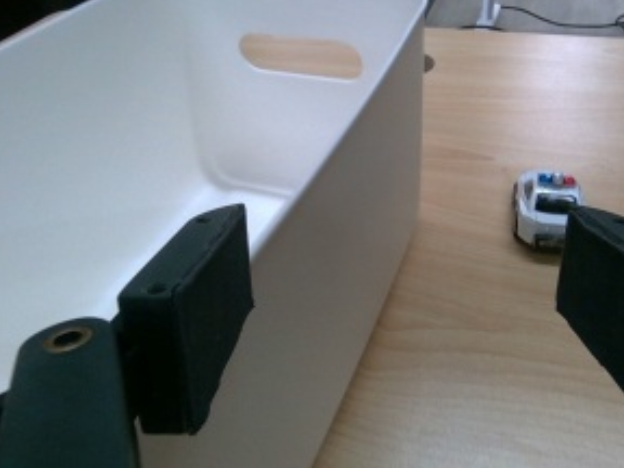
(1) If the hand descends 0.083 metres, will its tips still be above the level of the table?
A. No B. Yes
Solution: B.
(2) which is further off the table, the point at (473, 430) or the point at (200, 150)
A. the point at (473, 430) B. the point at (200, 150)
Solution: B.
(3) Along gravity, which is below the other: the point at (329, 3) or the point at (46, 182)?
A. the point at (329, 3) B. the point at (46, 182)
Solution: B.
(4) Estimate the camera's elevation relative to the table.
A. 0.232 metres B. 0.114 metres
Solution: A.
